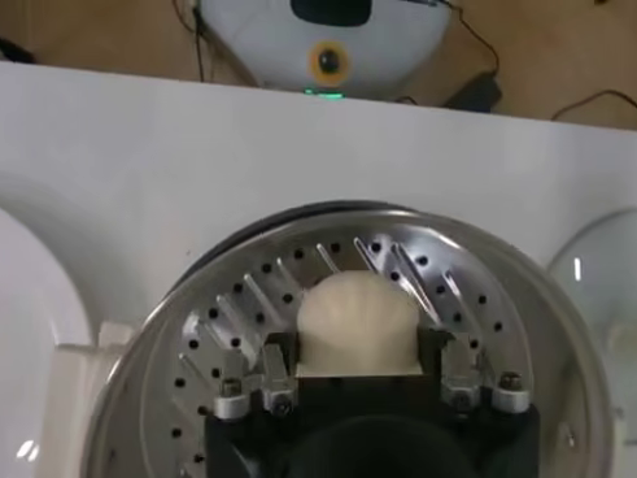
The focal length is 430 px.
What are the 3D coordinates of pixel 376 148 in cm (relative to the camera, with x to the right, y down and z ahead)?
(6.0, -9.2, 43.5)

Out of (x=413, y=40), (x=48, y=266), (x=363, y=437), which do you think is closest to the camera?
(x=363, y=437)

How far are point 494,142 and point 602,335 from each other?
263 millimetres

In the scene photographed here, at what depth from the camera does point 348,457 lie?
12.2 cm

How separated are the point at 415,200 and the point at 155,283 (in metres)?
0.276

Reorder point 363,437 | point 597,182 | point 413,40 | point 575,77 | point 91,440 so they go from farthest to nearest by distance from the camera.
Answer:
point 575,77, point 413,40, point 597,182, point 91,440, point 363,437

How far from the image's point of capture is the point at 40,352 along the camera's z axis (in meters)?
0.416

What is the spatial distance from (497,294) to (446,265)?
1.82 inches

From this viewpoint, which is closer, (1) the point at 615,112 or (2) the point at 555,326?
(2) the point at 555,326

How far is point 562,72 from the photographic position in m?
1.143

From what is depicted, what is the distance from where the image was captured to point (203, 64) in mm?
1091

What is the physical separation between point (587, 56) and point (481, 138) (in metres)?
0.995

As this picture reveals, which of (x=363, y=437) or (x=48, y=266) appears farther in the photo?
(x=48, y=266)

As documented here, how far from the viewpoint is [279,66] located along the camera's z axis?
89.2 cm

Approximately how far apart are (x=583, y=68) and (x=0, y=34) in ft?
4.858

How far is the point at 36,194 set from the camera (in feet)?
1.338

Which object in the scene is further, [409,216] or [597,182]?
[597,182]

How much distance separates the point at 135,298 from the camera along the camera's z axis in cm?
42.8

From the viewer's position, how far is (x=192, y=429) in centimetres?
29.8

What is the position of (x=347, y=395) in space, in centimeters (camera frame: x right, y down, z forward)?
(1.1, 5.7, 15.4)

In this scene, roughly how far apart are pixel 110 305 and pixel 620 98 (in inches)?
54.38

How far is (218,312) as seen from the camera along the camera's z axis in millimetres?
287

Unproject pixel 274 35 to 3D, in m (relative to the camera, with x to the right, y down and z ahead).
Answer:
(-0.088, -0.411, 0.880)
